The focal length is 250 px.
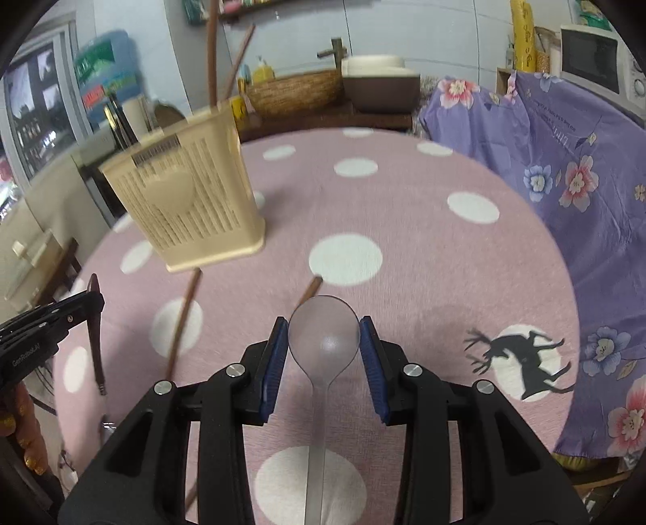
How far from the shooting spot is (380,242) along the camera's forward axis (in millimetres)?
247

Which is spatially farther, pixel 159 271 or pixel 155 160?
pixel 159 271

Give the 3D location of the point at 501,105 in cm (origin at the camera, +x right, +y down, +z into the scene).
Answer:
(53.7, -46.7, 49.1)

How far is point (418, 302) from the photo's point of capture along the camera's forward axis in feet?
0.630

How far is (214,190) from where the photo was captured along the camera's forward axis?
0.206m

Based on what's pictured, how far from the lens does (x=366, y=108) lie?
0.622 meters

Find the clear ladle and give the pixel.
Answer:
[323,337]

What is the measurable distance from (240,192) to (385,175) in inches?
8.73

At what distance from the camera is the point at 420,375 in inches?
2.78

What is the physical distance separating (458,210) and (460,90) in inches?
21.05

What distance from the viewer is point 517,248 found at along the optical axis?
0.210 meters

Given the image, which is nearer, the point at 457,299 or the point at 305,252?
the point at 457,299

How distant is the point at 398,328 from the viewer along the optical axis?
0.586ft

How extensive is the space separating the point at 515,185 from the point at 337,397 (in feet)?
2.416

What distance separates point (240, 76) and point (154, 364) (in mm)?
1265

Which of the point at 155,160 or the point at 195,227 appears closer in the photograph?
the point at 155,160

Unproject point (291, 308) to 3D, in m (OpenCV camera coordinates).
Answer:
(-0.027, 0.041, 0.207)

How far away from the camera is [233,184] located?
0.209 m
